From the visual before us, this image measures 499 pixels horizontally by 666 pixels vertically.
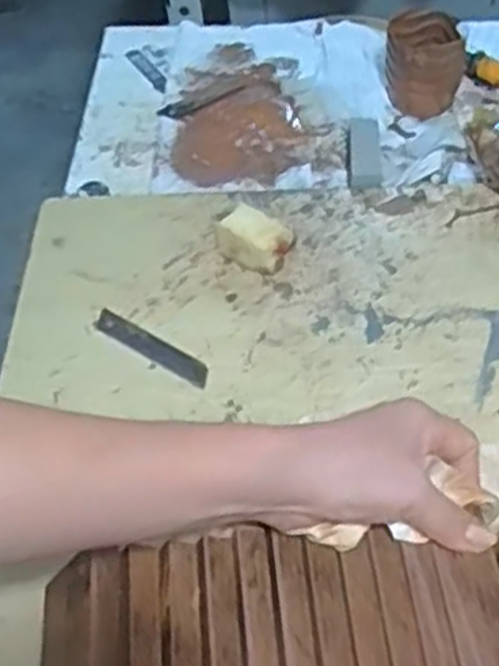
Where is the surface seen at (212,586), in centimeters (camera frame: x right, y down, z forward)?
(-1.8, 12.8, 44.5)

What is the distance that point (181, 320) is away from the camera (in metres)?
0.631

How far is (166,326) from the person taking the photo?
0.631 m

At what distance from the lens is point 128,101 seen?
0.813 metres

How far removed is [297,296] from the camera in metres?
0.635

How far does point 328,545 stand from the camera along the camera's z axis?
1.458 ft

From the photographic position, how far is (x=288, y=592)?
43.7 centimetres

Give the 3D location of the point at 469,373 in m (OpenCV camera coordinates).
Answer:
(0.149, 0.028, 0.578)

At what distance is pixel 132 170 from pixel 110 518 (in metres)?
0.433

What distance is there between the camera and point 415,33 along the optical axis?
75.4cm

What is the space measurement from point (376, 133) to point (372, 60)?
11.8cm

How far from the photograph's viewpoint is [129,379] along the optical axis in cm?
60.5

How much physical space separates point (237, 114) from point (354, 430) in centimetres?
43.5

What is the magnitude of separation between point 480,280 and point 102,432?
34.1cm

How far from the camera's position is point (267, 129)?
2.528 feet

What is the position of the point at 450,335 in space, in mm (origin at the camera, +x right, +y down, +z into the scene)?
(141, 2, 598)

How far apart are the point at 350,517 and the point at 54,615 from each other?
0.565ft

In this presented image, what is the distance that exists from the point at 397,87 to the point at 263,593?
19.08 inches
